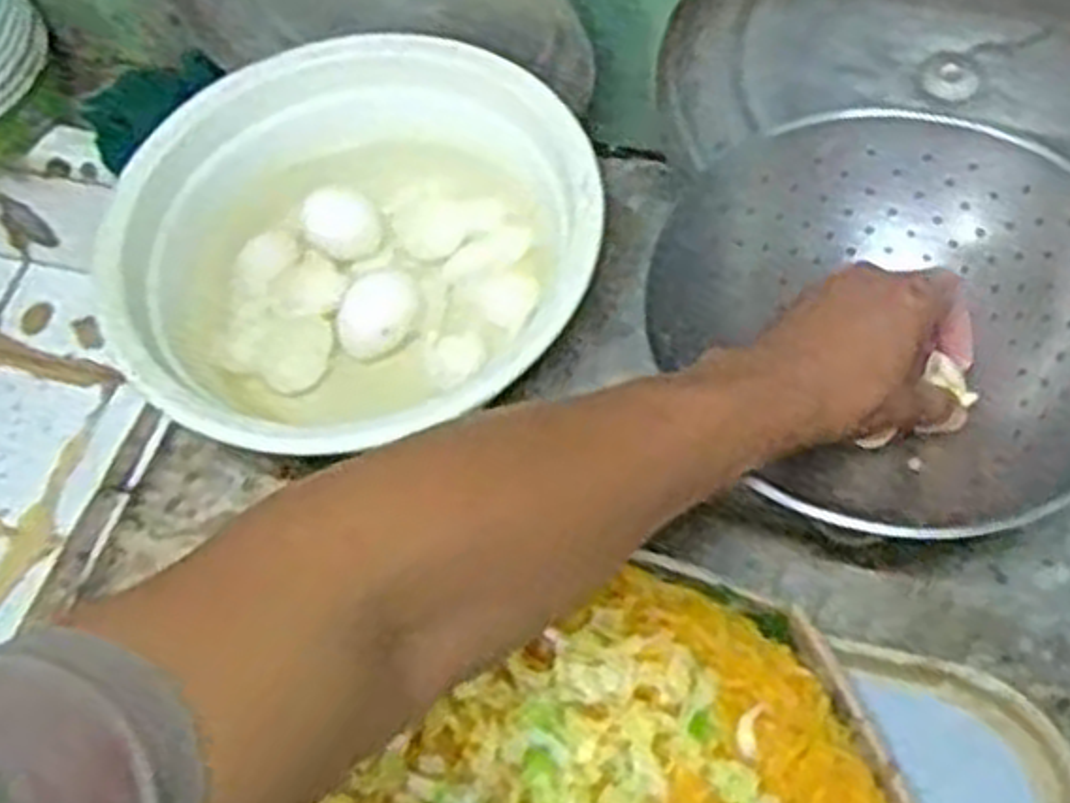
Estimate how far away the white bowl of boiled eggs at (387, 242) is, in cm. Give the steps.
Edge pixels: (93, 245), (602, 245)
Actual span ≈ 27.6 cm
Span in the image = 602 - 93 = 509 px
Focal length ≈ 1350 px
Depth = focal length · actual span / span in the image = 1350 · 27.6 / 509 = 73.2 cm
